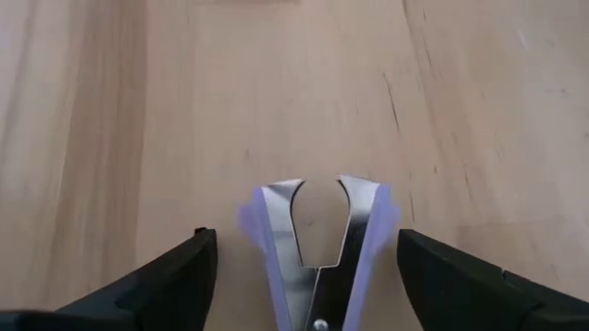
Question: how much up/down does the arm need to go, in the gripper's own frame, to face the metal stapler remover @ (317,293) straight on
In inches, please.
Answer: 0.3 down

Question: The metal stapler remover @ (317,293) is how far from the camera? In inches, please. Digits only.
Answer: 3.9

